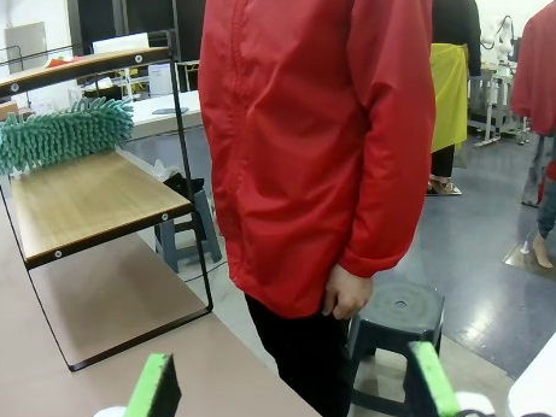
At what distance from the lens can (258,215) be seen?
2.240 feet

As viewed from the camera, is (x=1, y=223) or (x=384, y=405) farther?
(x=384, y=405)

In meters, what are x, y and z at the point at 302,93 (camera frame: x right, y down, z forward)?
(0.033, -0.158, 0.582)

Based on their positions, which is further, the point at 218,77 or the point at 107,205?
the point at 218,77

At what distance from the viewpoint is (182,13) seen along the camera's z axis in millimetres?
7046

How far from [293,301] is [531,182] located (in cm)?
253.2

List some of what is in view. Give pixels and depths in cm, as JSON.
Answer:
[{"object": "red jacket", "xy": [321, 116], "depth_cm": 59.3}]

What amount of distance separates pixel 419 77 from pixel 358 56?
0.083 meters

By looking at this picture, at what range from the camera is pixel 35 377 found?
454 mm

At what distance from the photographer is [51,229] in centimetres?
46.2

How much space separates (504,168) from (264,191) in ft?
11.160

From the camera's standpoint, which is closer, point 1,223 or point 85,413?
point 85,413

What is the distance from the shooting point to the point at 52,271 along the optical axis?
0.688m

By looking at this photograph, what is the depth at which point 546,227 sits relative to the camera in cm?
195.8

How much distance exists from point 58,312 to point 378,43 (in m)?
0.586

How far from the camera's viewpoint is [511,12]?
4.882 meters

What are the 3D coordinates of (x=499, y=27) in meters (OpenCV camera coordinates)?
(2.512, -2.098, 4.209)

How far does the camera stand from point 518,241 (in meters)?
2.295
